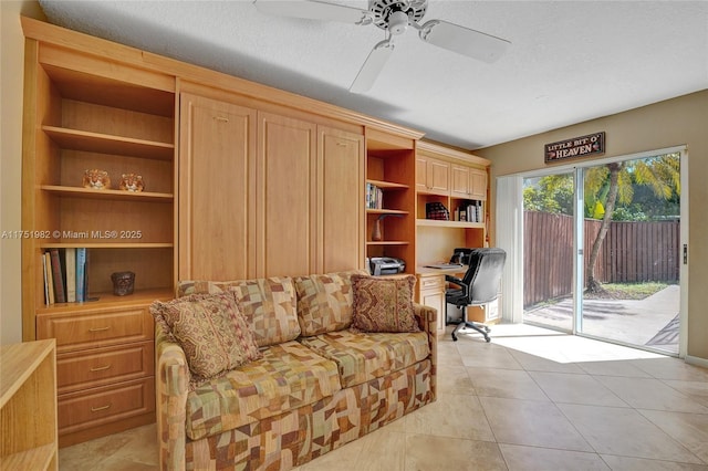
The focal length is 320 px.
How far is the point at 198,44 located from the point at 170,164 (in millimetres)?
944

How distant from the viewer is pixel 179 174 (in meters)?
2.22

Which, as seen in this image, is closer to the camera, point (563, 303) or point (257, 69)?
point (257, 69)

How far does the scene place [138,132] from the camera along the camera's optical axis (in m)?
2.50

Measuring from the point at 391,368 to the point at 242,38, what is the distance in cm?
238

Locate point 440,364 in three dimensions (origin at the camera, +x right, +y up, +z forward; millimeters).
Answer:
(816, -1211, 3043)

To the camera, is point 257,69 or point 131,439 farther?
point 257,69

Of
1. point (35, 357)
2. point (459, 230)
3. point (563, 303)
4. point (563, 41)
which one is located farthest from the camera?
point (459, 230)

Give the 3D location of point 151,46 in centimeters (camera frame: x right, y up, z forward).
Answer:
(-140, 130, 224)

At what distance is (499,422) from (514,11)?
2.51 m

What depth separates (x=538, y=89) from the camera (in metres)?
2.88

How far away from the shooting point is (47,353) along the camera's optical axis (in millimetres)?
1260

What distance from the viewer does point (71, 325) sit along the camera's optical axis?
1.88 m

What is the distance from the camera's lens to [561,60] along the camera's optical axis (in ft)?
7.84

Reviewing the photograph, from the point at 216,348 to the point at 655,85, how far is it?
13.2ft

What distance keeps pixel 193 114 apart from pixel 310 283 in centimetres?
148

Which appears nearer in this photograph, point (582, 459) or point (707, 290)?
point (582, 459)

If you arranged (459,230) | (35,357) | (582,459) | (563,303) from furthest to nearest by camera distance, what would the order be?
(459,230) > (563,303) > (582,459) > (35,357)

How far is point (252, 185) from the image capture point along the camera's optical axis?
251 centimetres

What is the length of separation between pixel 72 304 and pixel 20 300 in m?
0.24

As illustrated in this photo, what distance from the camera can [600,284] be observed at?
3814 mm

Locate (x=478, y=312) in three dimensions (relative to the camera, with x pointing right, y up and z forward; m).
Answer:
(1.67, -1.03, 4.34)

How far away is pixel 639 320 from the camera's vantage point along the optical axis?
3.54 metres
